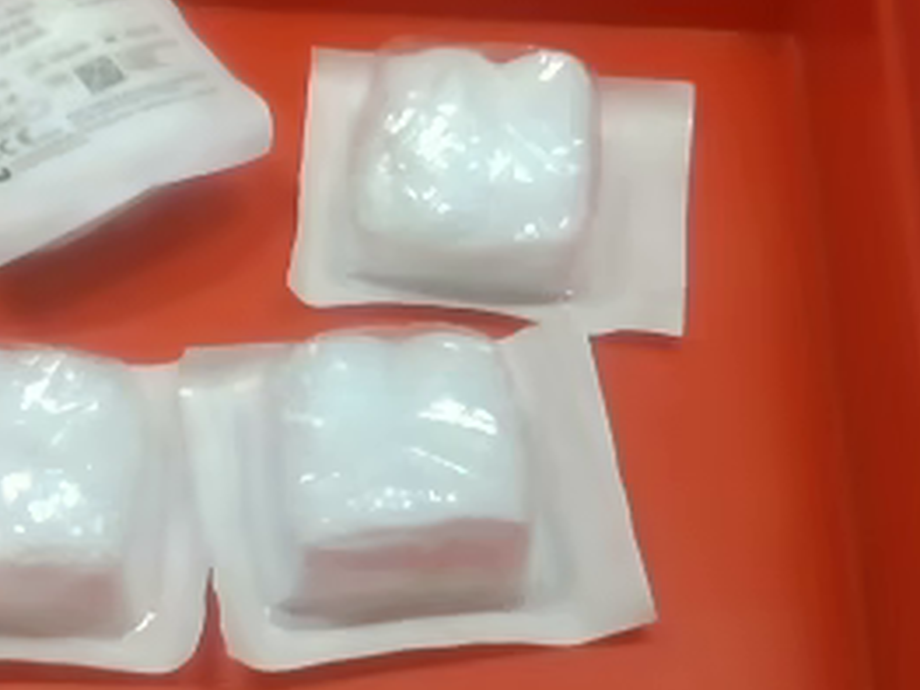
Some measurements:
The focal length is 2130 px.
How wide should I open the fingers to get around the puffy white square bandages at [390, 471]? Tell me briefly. About 1.8 inches across.
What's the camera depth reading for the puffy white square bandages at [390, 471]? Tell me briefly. Roughly 15.6 inches.
